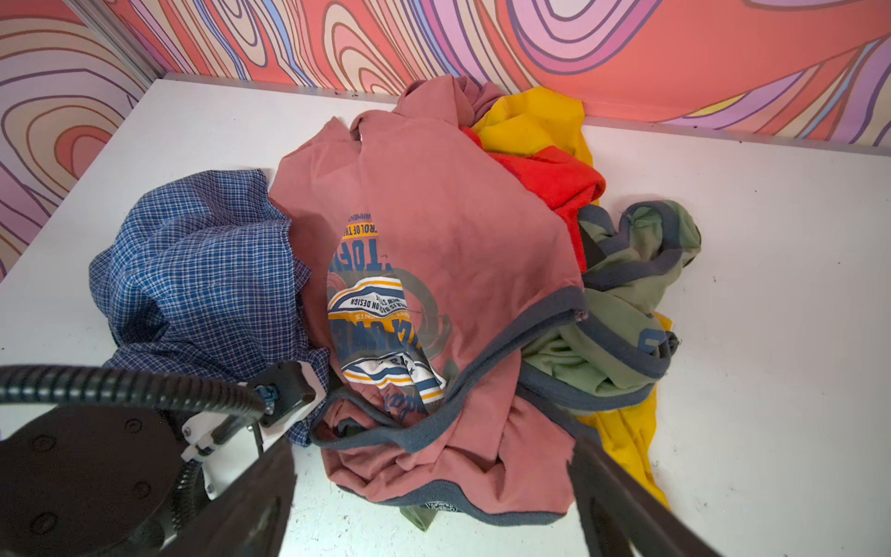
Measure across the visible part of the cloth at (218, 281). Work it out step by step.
True size ≈ 23.5 cm
Opposite edges: (90, 284), (308, 279)
Size in the image = √((308 − 90)² + (284 − 279)²) = 218 px
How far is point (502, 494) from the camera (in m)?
0.212
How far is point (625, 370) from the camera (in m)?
0.232
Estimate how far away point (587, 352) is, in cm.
23.6
